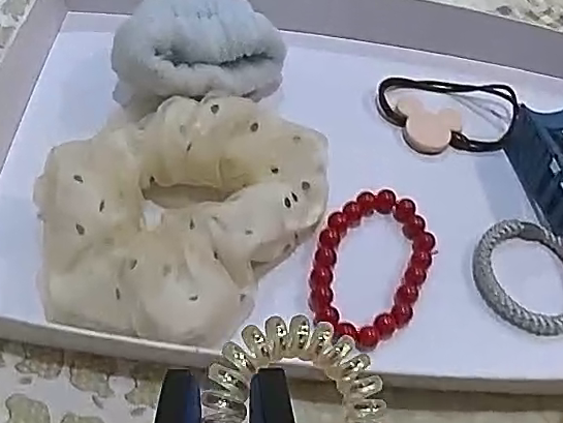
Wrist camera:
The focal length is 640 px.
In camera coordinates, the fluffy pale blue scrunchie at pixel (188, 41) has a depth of 27.7 cm.
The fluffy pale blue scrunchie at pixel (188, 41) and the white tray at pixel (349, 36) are 11.6 cm apart.
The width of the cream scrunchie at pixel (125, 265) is 11.4 cm.
